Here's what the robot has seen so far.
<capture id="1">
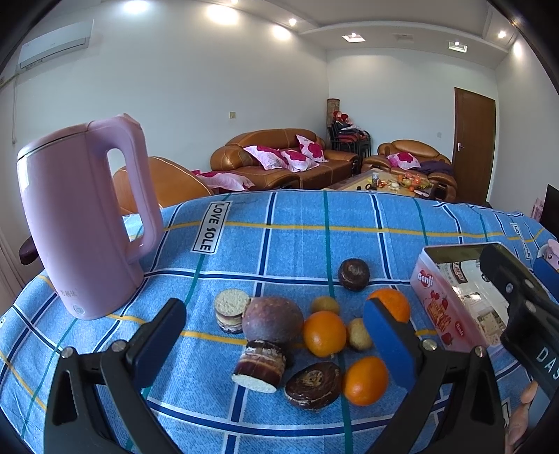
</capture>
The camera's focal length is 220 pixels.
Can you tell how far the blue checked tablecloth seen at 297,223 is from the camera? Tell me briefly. About 11.2 inches from the camera.
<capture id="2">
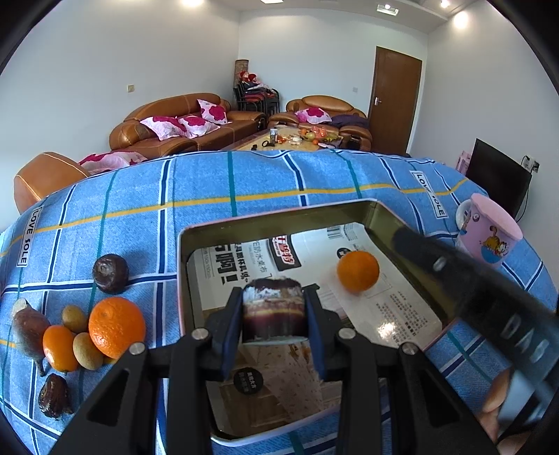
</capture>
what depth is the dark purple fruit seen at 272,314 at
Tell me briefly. Approximately 3.6 inches.
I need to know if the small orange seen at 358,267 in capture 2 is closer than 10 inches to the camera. Yep
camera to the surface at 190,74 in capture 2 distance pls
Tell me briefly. Estimated at 89.3 inches.
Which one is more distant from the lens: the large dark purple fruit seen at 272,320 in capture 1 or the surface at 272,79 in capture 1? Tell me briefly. the surface at 272,79 in capture 1
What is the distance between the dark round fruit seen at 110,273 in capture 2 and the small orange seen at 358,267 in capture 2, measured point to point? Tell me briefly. Straight line: 8.3 inches.
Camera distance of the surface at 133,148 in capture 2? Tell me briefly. 59.2 inches, roughly.
